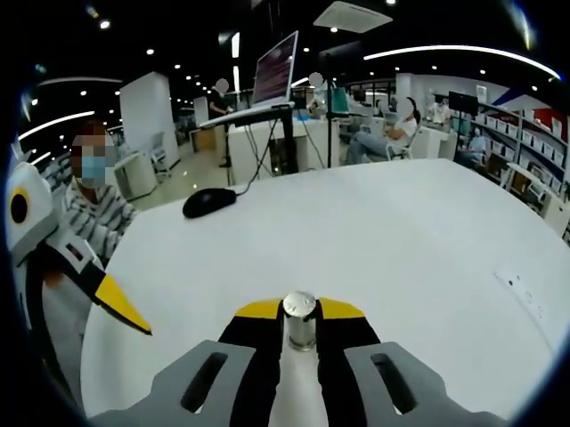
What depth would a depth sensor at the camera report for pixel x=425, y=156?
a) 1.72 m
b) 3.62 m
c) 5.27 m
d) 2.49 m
d)
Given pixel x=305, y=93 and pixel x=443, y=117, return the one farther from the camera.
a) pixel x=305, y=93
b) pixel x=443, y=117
a)
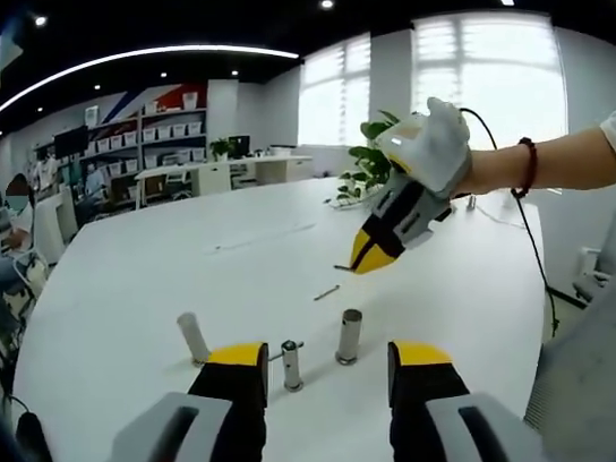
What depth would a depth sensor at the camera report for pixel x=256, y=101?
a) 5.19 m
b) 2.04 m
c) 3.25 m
a)
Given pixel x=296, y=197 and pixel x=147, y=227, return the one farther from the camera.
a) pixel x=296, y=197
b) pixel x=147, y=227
a)
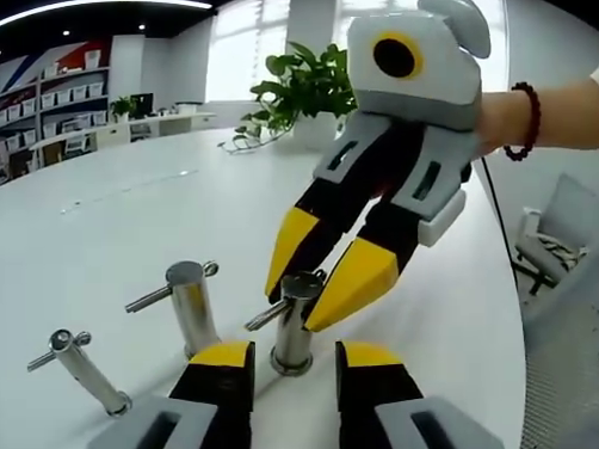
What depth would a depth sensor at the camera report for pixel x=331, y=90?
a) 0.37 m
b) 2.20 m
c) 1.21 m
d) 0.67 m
d)
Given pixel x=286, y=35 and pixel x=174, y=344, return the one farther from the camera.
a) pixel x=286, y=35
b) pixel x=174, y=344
a)
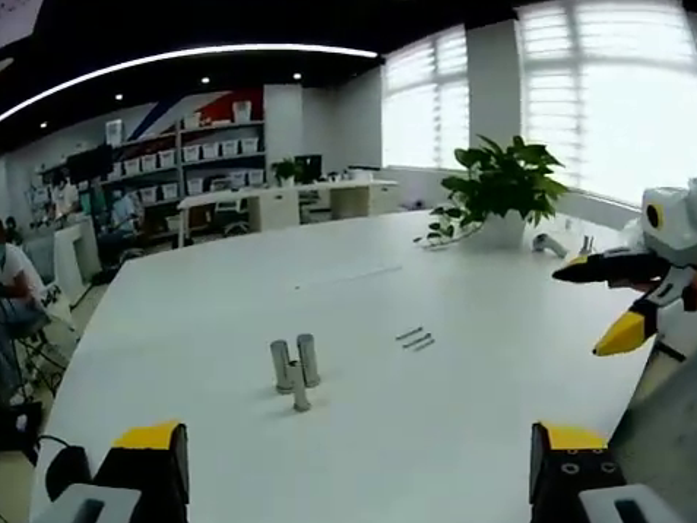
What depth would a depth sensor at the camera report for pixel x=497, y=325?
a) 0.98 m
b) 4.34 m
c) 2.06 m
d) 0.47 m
d)
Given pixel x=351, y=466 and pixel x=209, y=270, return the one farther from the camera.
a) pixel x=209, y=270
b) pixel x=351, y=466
a)
